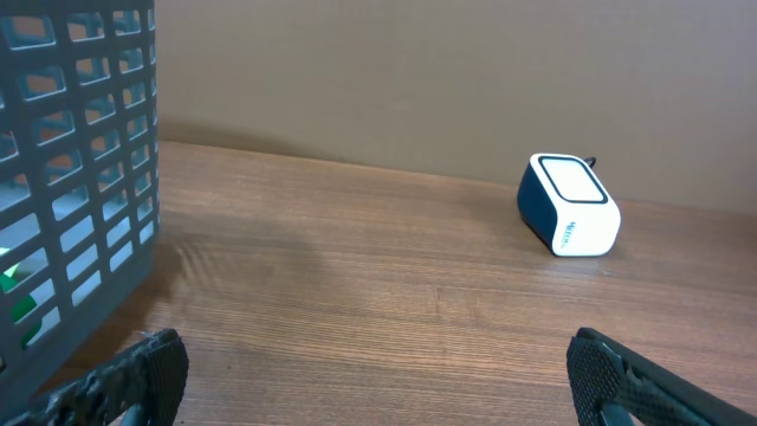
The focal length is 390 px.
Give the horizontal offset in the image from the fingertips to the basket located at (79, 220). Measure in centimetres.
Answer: left: 18.0 centimetres
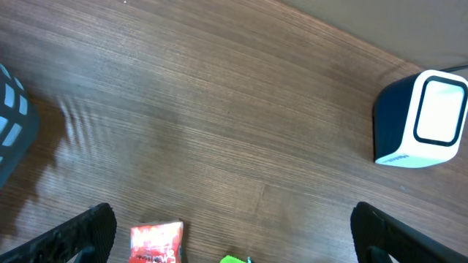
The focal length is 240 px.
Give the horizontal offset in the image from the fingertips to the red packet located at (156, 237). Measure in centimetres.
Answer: left: 7.7 centimetres
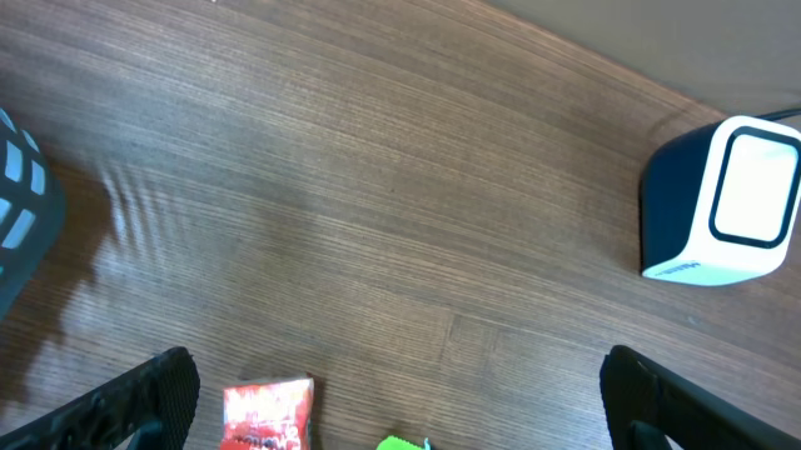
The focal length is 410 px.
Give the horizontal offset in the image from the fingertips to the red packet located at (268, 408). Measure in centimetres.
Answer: left: 7.7 centimetres
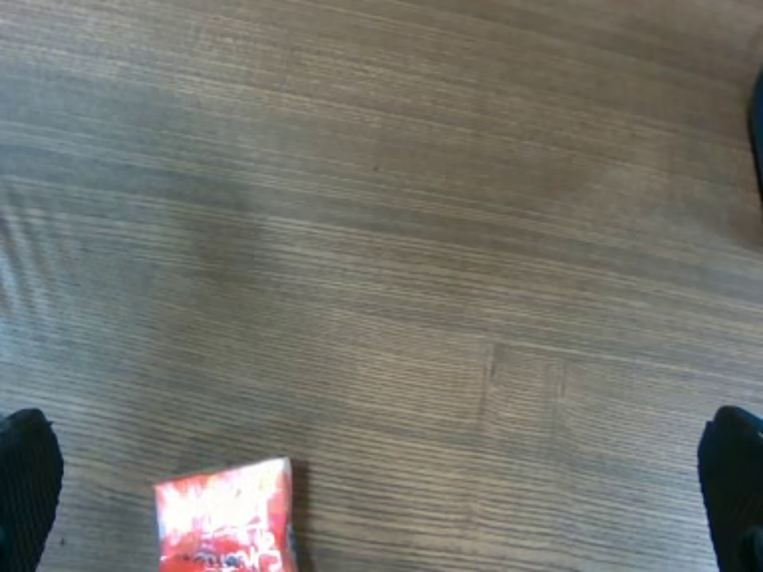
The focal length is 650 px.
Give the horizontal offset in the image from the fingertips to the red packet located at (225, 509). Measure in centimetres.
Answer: left: 5.8 centimetres
